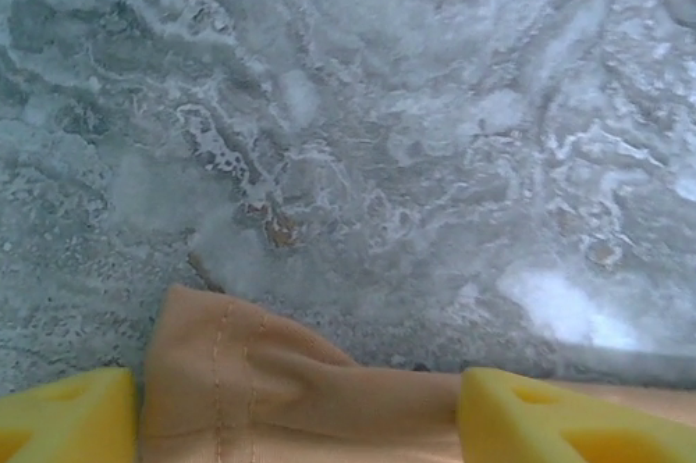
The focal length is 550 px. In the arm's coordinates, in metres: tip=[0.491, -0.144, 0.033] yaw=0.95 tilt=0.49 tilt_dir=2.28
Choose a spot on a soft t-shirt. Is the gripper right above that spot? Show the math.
Soft t-shirt: at (283, 444)
Where the gripper would land: (295, 394)
Error right in the image ≈ -0.002 m
Error up in the image ≈ -0.009 m
Image right, in the arm's axes = (cos(yaw), sin(yaw)) = (cos(0.95), sin(0.95)) = (0.582, 0.813)
Image up, in the arm's axes = (-sin(yaw), cos(yaw)) = (-0.813, 0.582)
Move = error right × image right + error up × image up = -0.002 × (0.582, 0.813) + (-0.009) × (-0.813, 0.582) = (0.006, -0.007) m
Goal = tip + move = (0.491, -0.144) + (0.006, -0.007) = (0.497, -0.151) m
Length of the move = √(0.006² + (-0.007)²) = 0.009 m
Lined up (within 0.02 m)? 0.009 < 0.02, so yes
